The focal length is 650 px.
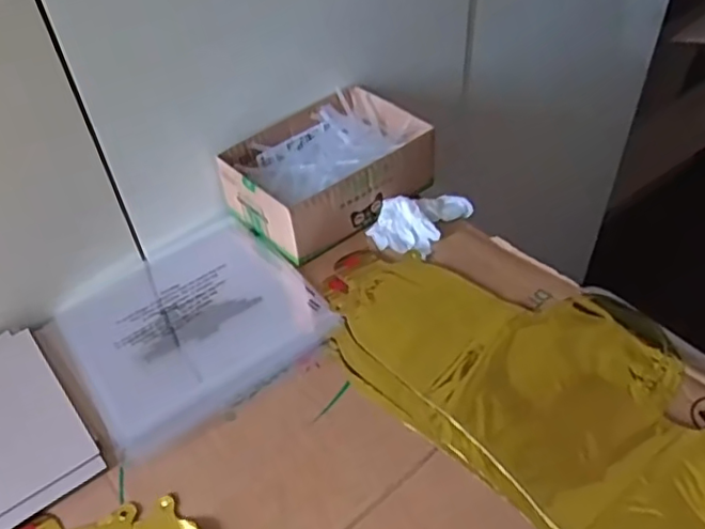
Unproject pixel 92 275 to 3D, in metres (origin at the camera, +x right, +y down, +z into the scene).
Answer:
(-0.270, 0.011, 0.656)

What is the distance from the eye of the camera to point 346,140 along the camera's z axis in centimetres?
67.1

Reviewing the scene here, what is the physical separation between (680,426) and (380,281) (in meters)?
0.258

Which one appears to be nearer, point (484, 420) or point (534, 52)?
point (484, 420)

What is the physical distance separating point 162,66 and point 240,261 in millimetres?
245

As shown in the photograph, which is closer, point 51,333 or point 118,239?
point 51,333

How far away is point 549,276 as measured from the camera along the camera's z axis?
589 millimetres

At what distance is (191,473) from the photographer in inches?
18.46

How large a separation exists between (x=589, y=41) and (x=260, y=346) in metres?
1.059

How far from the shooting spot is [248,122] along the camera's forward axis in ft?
2.441

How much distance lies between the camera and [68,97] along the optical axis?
672 mm

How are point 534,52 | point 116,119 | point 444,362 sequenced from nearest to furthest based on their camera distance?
point 444,362 → point 116,119 → point 534,52

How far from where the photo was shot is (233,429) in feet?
1.623

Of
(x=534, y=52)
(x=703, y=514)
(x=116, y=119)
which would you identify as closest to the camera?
(x=703, y=514)

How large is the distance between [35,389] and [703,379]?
0.531 meters

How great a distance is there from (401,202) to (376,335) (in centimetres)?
15.6

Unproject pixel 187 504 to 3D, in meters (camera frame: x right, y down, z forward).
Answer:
(-0.118, 0.172, 0.451)

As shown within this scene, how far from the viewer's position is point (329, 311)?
56.8 cm

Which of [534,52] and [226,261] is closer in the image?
[226,261]

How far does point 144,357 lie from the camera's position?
21.45 inches

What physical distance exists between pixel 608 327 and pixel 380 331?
0.603ft

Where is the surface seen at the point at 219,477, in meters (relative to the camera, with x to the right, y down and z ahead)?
(-0.098, 0.157, 0.466)

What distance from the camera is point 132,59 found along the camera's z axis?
687 mm
